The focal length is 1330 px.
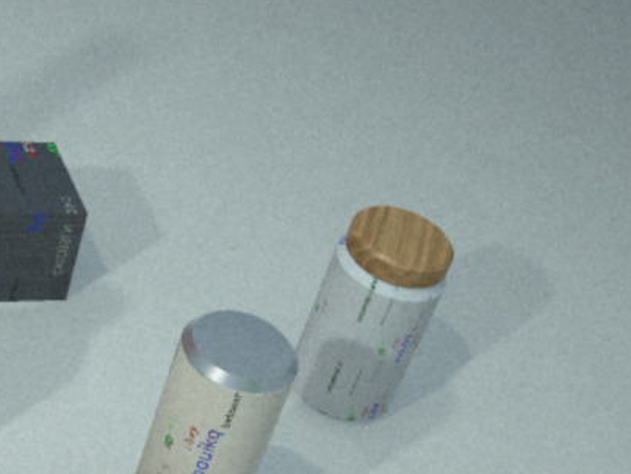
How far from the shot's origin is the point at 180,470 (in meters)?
0.583

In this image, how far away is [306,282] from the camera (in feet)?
2.839

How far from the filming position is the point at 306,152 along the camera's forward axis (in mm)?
1003

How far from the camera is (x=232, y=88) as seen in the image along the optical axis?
1.050m

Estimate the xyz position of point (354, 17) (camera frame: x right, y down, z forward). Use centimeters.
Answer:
(3.5, -20.0, 123.1)

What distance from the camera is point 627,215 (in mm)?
1077

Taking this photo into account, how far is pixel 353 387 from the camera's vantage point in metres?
0.743

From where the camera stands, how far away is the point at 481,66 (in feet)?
4.025

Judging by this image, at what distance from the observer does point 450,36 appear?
126.1cm

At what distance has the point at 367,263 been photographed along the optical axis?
70.8cm
